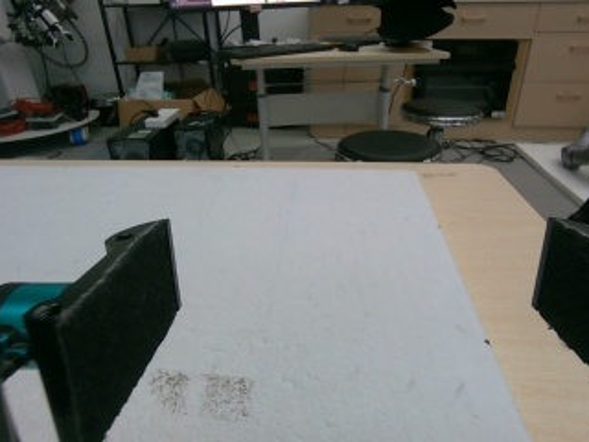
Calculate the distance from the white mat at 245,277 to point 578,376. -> Estimated: 19.9 cm.
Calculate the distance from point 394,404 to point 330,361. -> Estimated: 3.8 cm.
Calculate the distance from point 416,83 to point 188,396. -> Estimated: 264.7 cm.
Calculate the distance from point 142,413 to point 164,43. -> Estimated: 349.5 cm.
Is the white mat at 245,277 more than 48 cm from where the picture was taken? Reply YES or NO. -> NO.
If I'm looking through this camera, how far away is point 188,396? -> About 19.0 cm.
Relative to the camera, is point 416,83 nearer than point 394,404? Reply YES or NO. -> NO.
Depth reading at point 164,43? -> Around 319.6 cm.
